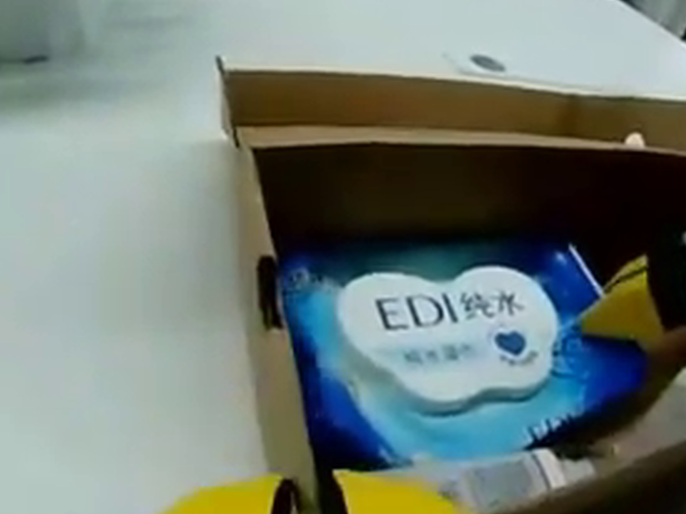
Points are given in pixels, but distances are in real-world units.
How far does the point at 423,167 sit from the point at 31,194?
0.247 metres

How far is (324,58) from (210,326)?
335mm

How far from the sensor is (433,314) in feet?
0.760

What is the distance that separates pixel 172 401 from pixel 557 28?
2.533 feet

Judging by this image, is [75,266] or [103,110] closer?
[75,266]

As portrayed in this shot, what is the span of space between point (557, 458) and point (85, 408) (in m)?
0.199

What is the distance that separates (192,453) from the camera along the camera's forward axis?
201 millimetres

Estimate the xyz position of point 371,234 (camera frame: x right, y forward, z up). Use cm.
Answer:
(1.4, 25.1, 1.1)

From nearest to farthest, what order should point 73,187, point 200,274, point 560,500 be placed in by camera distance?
point 560,500
point 200,274
point 73,187

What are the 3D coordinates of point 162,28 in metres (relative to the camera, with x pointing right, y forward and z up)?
(-0.195, 0.512, 0.251)

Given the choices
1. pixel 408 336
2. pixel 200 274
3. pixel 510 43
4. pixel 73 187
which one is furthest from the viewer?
pixel 510 43

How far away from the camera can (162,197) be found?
0.311 metres

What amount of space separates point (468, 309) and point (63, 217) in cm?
23.8

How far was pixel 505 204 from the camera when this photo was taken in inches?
10.19

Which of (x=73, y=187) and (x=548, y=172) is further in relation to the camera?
(x=73, y=187)

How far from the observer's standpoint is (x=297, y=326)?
21.1 cm

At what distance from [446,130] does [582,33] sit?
1.787 feet

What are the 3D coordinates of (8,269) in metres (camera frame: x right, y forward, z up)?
(-0.187, 0.252, -0.008)

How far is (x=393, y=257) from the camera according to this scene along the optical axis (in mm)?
253

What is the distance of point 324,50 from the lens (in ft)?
1.652

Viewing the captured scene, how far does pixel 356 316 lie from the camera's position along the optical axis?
0.223 metres

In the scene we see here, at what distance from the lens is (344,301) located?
0.749 feet

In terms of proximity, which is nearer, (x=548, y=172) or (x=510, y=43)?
(x=548, y=172)
